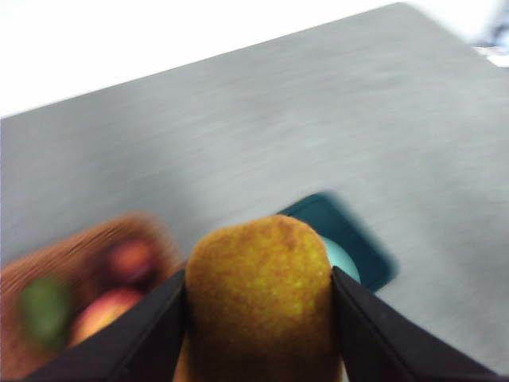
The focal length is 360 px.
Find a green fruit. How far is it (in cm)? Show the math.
Location: (44, 300)
Edges: (45, 277), (45, 346)
Size in the image = 346 - 277 = 69 px
True size ~ 6.9 cm
Distance from the camera = focal length * true size / size in the image = 360 * 6.9 / 69 = 36.0 cm
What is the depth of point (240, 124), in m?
0.618
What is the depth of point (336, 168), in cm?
59.2
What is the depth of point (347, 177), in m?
0.584
